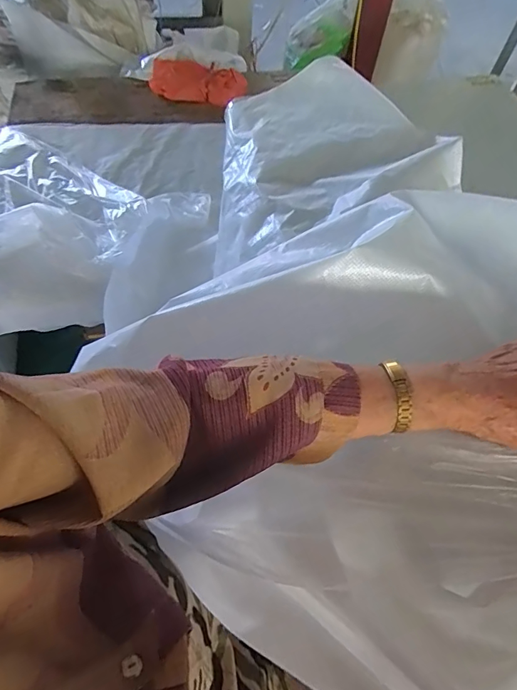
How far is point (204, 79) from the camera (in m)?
1.167
